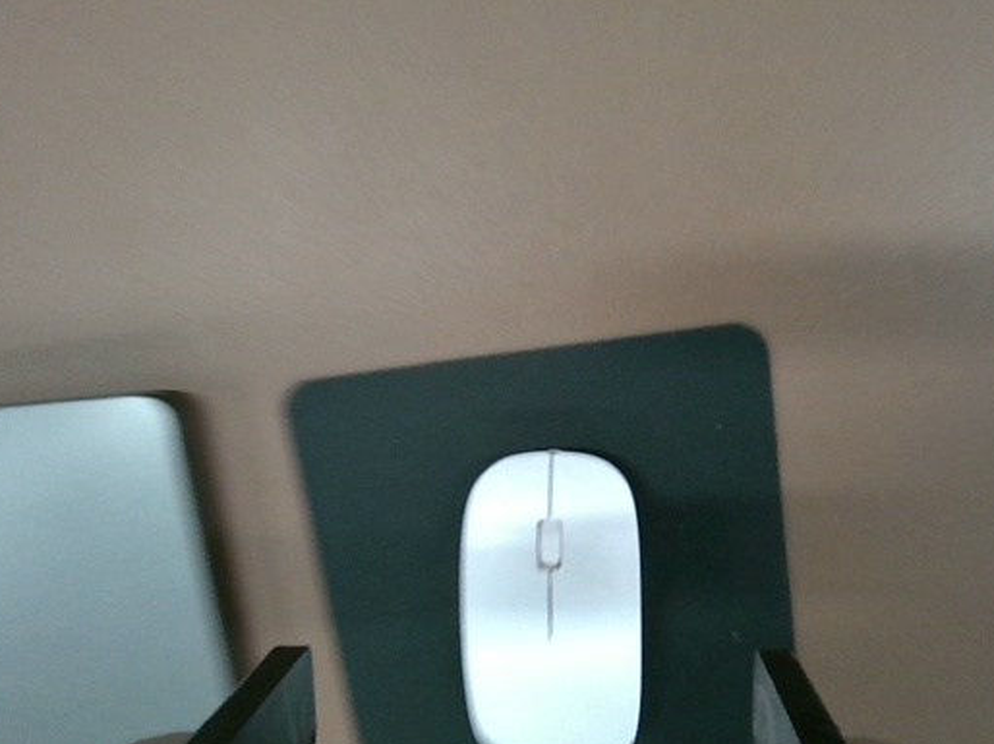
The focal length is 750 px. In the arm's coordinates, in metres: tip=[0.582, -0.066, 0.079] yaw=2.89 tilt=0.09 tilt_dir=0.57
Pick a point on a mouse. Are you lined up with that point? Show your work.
Mouse: pixel (550, 590)
Going straight down, the gripper lands at: (562, 566)
Gap right in the image ≈ -0.004 m
Gap up in the image ≈ -0.008 m
Image right, in the arm's axes = (cos(yaw), sin(yaw)) = (cos(2.89), sin(2.89)) = (-0.969, 0.249)
Image up, in the arm's axes = (-sin(yaw), cos(yaw)) = (-0.249, -0.969)
Move = gap right * image right + gap up * image up = -0.004 * (-0.969, 0.249) + (-0.008) * (-0.249, -0.969) = (0.006, 0.007) m
Goal = tip + move = (0.582, -0.066) + (0.006, 0.007) = (0.588, -0.059) m
Length of the move = sqrt(0.006^2 + 0.007^2) = 0.009 m
Lined up (within 0.02 m)? 0.009 < 0.02, so yes
